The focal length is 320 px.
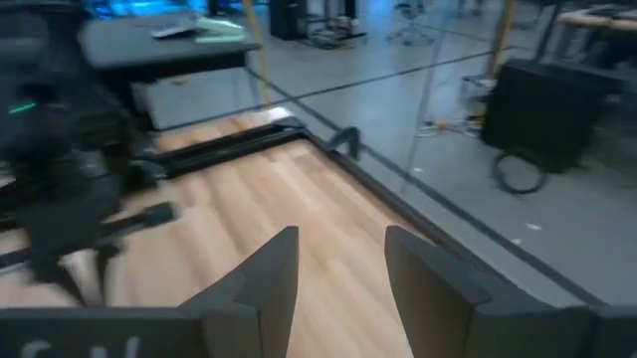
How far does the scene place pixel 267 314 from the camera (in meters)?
0.062

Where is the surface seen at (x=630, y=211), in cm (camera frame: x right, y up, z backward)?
(171.8, -16.7, -174.0)

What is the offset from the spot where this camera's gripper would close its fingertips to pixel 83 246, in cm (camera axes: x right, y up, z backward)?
(-20.5, -3.6, -15.7)

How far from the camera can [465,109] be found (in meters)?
2.858

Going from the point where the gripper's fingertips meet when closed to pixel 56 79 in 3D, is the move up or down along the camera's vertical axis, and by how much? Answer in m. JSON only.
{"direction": "up", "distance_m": 0.105}

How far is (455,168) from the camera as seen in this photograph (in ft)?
6.918

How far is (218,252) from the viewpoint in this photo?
1.526ft

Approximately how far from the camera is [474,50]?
436.1cm

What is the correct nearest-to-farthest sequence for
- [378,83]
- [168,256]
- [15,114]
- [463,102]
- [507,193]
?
[15,114] → [168,256] → [507,193] → [463,102] → [378,83]

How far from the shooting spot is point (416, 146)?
2.347 metres

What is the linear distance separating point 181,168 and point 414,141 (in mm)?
2075

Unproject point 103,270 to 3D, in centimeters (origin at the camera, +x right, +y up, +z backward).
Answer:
(-19.0, -8.1, -28.5)

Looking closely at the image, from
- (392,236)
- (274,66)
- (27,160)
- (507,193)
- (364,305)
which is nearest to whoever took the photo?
(392,236)

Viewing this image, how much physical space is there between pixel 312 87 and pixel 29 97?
128.44 inches

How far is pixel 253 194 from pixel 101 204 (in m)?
0.333

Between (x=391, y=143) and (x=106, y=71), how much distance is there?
1961mm

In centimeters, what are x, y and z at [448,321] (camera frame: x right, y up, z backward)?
(2.8, -2.9, -6.6)

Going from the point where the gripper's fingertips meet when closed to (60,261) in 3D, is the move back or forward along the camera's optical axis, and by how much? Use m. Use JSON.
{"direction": "forward", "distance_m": 0.153}

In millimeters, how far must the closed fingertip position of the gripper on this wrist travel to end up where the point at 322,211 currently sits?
427

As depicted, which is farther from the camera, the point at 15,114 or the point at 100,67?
the point at 100,67

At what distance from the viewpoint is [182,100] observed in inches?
120.08

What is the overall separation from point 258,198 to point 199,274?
17.1 centimetres

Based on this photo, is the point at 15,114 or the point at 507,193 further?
the point at 507,193

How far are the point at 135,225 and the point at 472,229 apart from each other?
1680 millimetres

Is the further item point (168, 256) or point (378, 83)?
point (378, 83)

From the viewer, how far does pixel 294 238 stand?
9.5 centimetres

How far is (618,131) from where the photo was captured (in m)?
2.343
